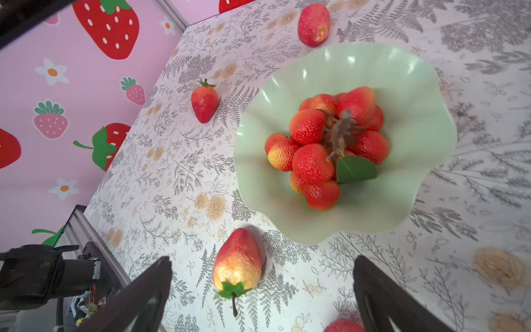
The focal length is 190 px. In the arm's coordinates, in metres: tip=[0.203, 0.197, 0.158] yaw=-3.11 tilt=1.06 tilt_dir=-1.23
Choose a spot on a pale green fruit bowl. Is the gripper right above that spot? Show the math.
Pale green fruit bowl: pixel (373, 206)
Spot straight below the gripper: (323, 269)
Error right in the image ≈ 0.063 m
Error up in the image ≈ 0.048 m
Image right, in the arm's axes = (cos(yaw), sin(yaw)) = (cos(-3.11), sin(-3.11)) = (-1.000, -0.032)
Image up, in the arm's axes = (-sin(yaw), cos(yaw)) = (0.032, -1.000)
Move = error right × image right + error up × image up = 0.063 × (-1.000, -0.032) + 0.048 × (0.032, -1.000) = (-0.061, -0.050) m
Goal = tip + move = (0.203, 0.197) + (-0.061, -0.050) = (0.142, 0.147) m
Distance to move = √((-0.061)² + (-0.050)²) = 0.079 m
Lined up (within 0.02 m)? 0.079 ≥ 0.02, so no
